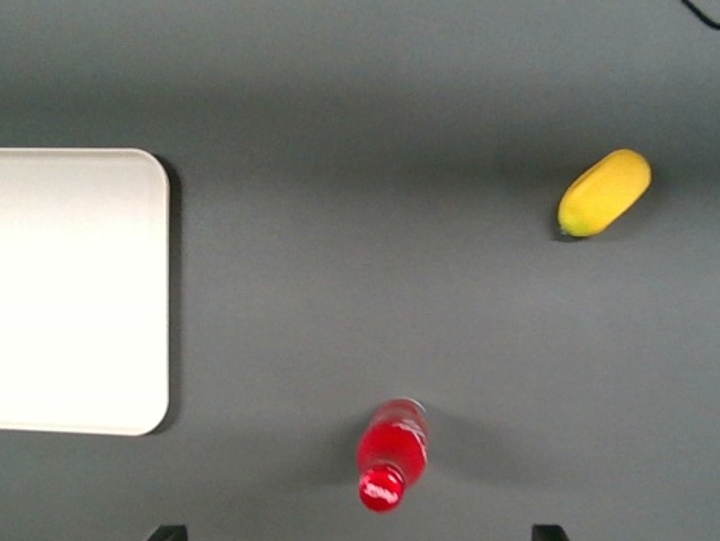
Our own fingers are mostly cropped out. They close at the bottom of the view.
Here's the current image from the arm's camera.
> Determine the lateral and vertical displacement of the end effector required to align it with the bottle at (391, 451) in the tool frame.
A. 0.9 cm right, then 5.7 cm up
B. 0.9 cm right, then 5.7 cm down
B
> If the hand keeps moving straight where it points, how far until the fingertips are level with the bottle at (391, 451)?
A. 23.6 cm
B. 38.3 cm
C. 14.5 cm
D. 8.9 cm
A
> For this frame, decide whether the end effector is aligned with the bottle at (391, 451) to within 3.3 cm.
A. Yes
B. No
B
